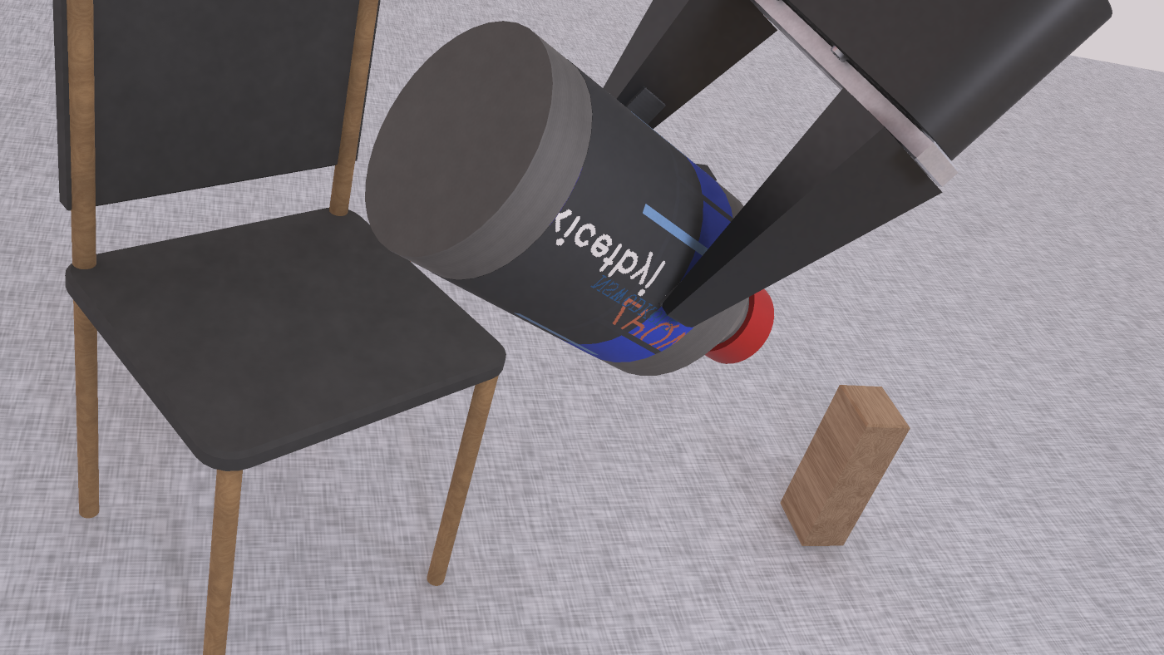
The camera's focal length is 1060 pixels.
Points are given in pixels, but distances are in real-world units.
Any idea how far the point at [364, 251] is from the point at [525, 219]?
The 3D distance between the point at [364, 251] and the point at [525, 219] comes to 133.1 cm.
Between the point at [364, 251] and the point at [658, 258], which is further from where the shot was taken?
Between the point at [658, 258] and the point at [364, 251], the one lying at greater depth is the point at [364, 251].
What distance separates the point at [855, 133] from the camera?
The depth of the point at [855, 133] is 25.2 cm.
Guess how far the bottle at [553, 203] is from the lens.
The bottle at [553, 203] appears at a camera distance of 25.1 cm.
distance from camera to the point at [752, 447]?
In this image, the depth of the point at [752, 447] is roughly 215.5 cm.
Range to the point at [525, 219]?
The camera sees the point at [525, 219] at a depth of 24.9 cm.
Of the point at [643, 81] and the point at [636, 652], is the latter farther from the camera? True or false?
true
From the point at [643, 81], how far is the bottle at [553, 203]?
As the crow flies, the point at [643, 81] to the bottle at [553, 203] is 8.6 cm.
